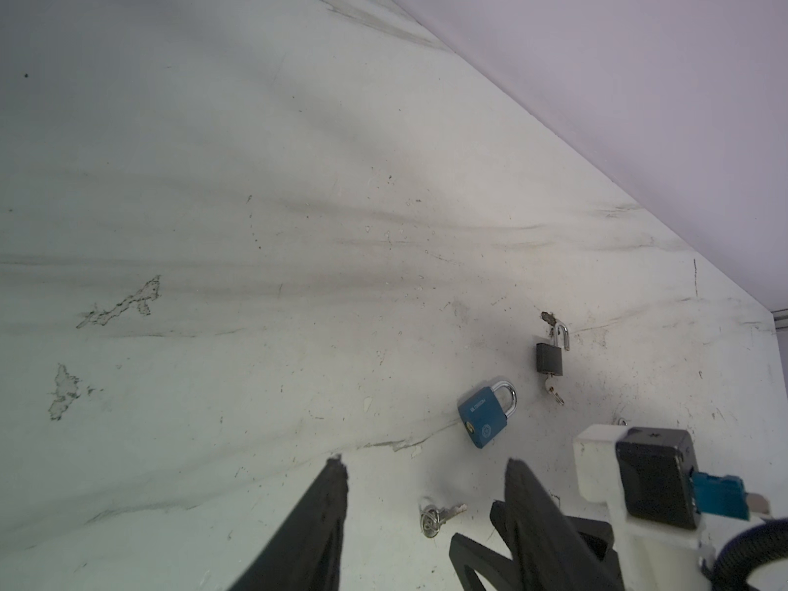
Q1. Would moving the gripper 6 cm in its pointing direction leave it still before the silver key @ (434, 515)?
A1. yes

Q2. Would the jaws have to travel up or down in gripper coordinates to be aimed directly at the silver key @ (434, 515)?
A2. down

